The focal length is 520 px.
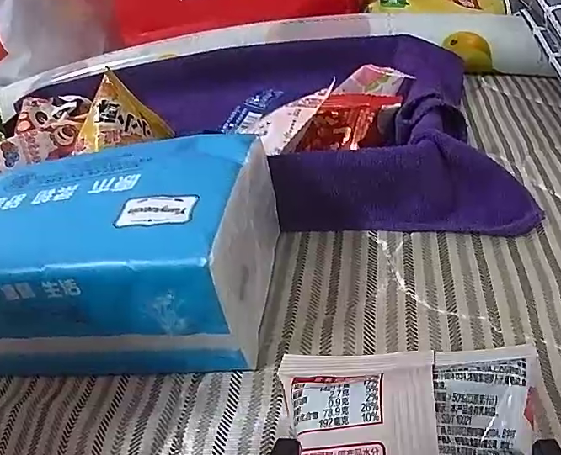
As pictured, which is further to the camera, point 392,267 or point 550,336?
point 392,267

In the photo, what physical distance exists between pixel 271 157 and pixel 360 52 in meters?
0.196

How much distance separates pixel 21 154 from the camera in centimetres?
27.0

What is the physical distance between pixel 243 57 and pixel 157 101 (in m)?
0.077

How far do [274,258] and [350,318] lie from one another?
53 mm

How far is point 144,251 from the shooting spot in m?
0.156

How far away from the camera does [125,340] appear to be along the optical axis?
0.175 m

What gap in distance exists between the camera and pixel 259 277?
20.3 cm

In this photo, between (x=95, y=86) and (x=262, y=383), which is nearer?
(x=262, y=383)

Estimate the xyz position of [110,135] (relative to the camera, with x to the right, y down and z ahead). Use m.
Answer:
(-0.096, -0.053, 0.276)

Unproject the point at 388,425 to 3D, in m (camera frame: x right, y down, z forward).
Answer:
(0.022, 0.042, 0.103)

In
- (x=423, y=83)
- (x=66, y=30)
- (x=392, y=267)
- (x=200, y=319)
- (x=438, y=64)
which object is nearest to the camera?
(x=200, y=319)

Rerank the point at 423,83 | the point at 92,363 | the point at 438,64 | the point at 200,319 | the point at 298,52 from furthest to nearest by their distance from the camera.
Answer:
1. the point at 298,52
2. the point at 438,64
3. the point at 423,83
4. the point at 92,363
5. the point at 200,319

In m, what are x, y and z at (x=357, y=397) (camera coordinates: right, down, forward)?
(0.017, 0.038, 0.112)

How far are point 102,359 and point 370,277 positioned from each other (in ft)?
0.370

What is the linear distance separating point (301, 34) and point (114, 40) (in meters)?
0.234

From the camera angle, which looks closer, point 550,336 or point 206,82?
point 550,336

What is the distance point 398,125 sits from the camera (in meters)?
0.254

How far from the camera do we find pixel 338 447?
0.103 m

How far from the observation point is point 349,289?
20.8cm

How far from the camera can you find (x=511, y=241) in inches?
8.52

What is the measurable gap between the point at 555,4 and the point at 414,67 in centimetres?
11.9

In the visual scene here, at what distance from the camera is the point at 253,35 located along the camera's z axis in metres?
0.410
